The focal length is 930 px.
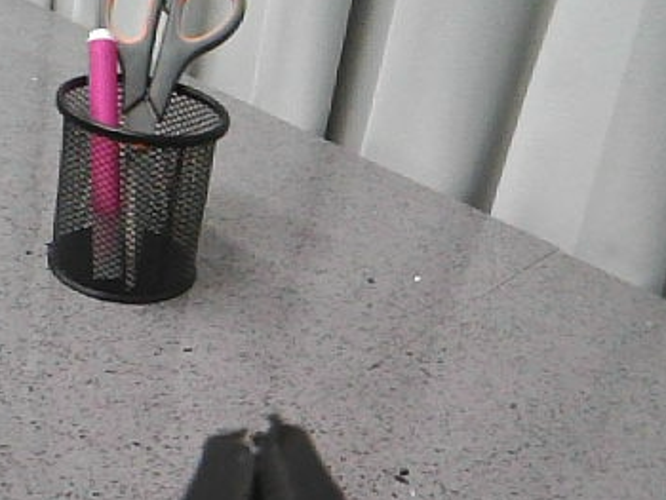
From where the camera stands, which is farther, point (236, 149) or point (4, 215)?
point (236, 149)

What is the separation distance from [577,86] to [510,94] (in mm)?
66

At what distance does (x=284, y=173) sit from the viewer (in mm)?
686

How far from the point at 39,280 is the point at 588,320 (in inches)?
13.03

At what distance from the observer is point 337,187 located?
2.253ft

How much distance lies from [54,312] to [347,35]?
1.283 feet

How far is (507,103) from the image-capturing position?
27.57 inches

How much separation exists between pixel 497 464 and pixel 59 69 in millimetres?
515

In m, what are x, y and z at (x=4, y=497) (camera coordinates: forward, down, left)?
(0.348, 0.094, 0.125)

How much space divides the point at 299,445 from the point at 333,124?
69.2cm

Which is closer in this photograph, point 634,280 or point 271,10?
point 634,280

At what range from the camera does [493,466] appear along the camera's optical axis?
1.448 feet

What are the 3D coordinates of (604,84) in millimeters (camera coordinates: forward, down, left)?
(627, -107, -174)

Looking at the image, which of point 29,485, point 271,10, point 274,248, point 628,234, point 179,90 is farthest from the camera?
point 271,10

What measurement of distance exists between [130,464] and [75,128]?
17.6 centimetres

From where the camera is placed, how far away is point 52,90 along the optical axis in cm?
72.8

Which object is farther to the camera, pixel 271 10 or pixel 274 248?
pixel 271 10

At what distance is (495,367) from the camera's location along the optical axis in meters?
0.520

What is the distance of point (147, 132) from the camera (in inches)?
19.45

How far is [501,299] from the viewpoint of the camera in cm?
59.1

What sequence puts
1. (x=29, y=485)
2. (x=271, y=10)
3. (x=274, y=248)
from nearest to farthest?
(x=29, y=485), (x=274, y=248), (x=271, y=10)

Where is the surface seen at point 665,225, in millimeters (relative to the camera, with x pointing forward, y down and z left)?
(648, -16, -219)

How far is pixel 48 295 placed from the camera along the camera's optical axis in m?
0.475
